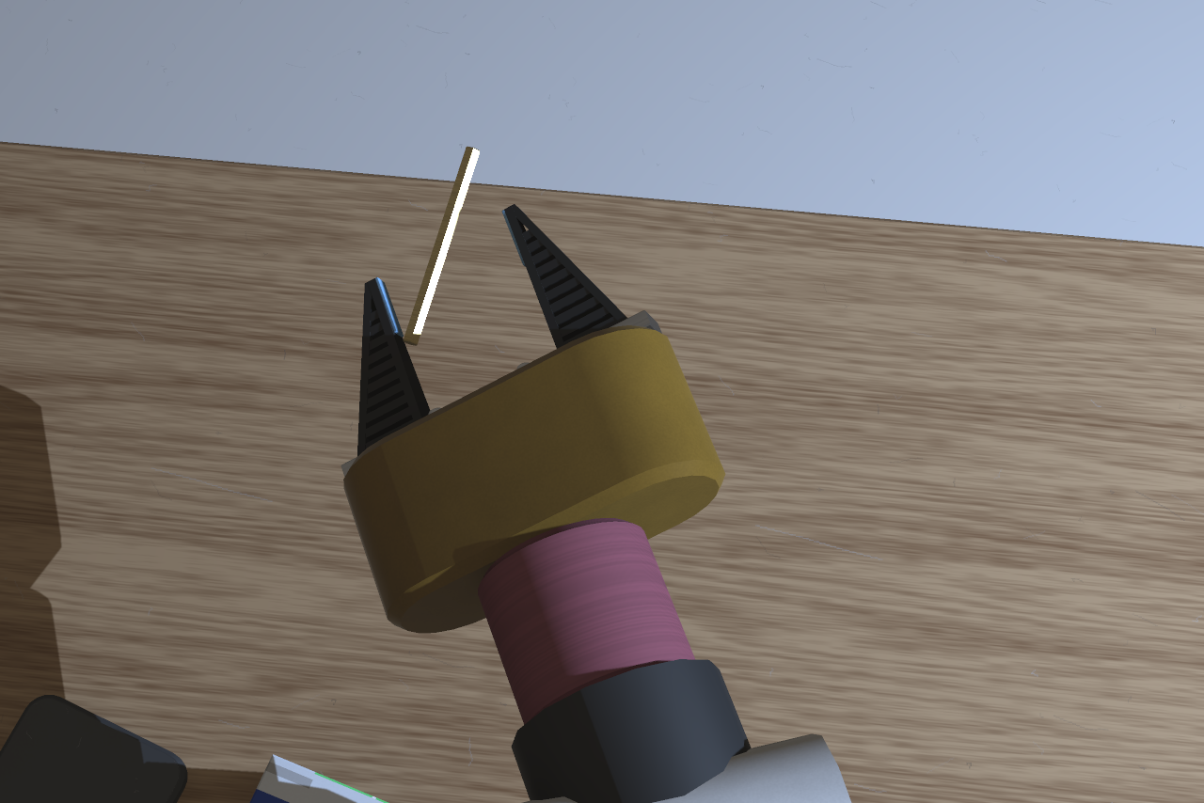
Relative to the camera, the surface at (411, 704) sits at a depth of 791 millimeters.
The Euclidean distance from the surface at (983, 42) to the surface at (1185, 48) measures 171 millimeters.
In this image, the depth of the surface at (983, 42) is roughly 1697 millimeters.
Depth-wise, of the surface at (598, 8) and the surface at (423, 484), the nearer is the surface at (423, 484).
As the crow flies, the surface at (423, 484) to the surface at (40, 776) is 233 millimeters.
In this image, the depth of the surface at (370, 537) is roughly 662 millimeters.
